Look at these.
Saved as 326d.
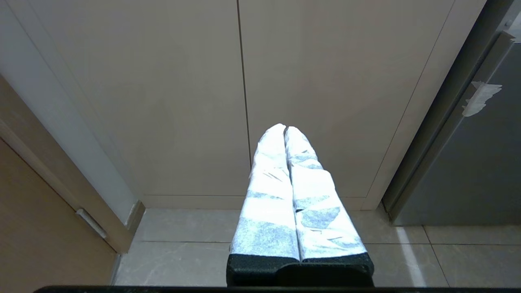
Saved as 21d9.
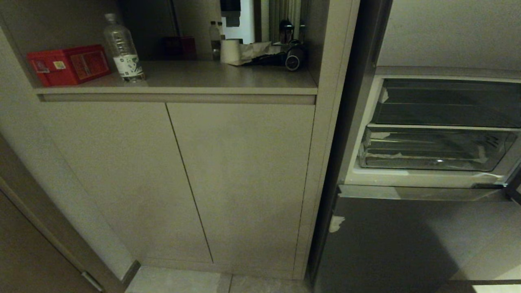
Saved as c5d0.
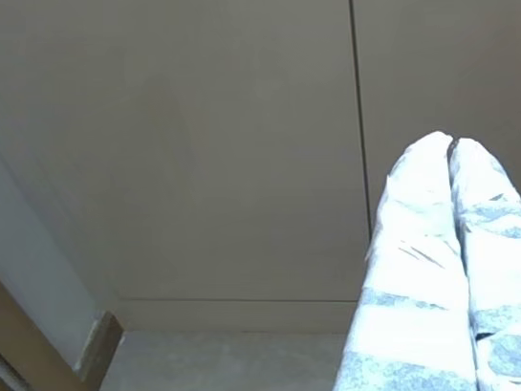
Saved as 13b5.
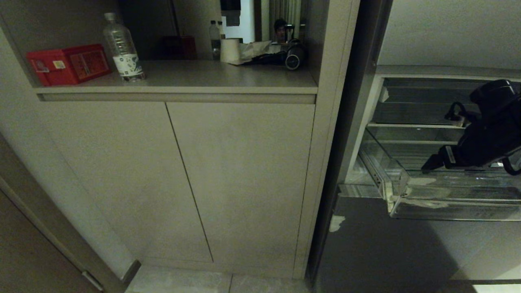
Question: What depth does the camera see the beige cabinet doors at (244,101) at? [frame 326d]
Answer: About 76.0 centimeters.

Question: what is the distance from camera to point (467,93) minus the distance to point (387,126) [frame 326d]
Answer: About -15.5 centimeters.

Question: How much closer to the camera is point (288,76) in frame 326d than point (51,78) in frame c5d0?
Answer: 13.1 centimeters.

